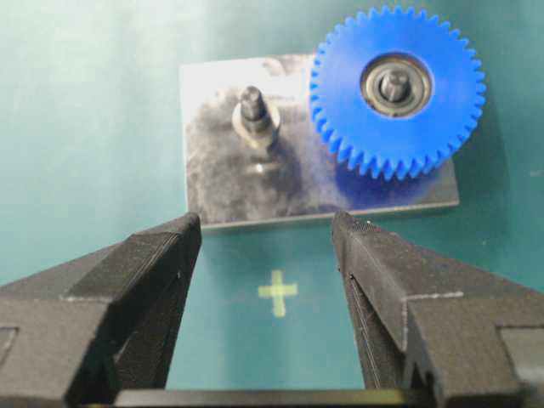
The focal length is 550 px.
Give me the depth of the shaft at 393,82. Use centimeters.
~26 cm
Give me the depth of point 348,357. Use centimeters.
~31 cm
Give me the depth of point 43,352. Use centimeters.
~8 cm
